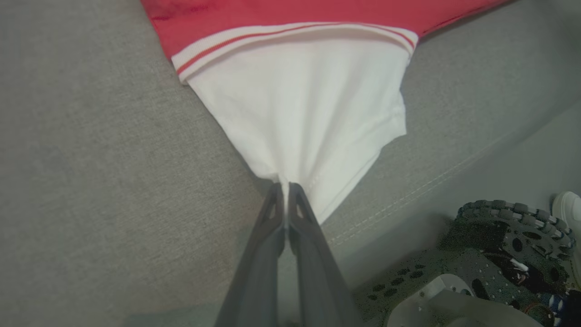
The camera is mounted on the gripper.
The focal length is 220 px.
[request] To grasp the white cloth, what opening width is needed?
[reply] 111 millimetres
